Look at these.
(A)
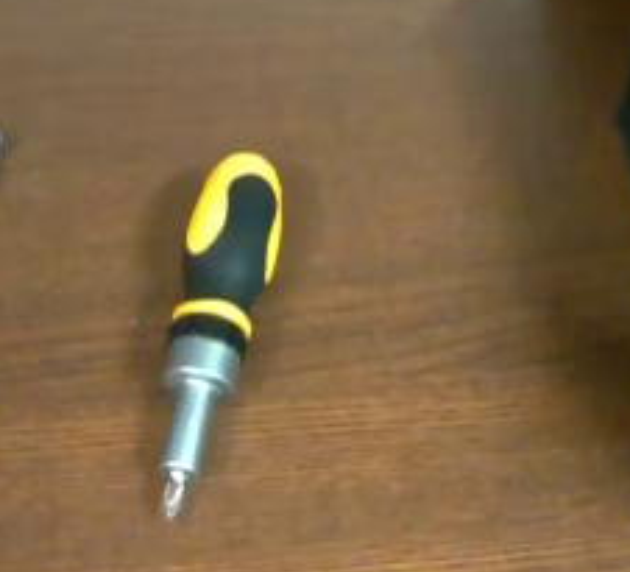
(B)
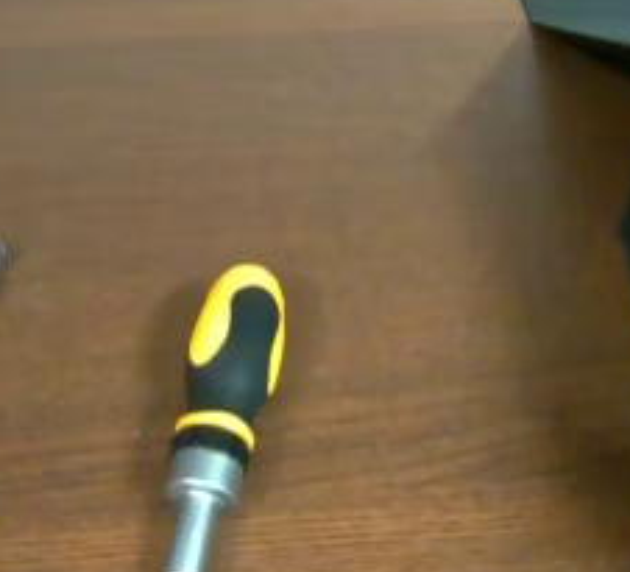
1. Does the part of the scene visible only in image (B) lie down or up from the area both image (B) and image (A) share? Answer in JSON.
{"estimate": "up"}
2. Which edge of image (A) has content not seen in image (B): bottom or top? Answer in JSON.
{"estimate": "bottom"}
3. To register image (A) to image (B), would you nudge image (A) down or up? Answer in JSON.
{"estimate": "down"}
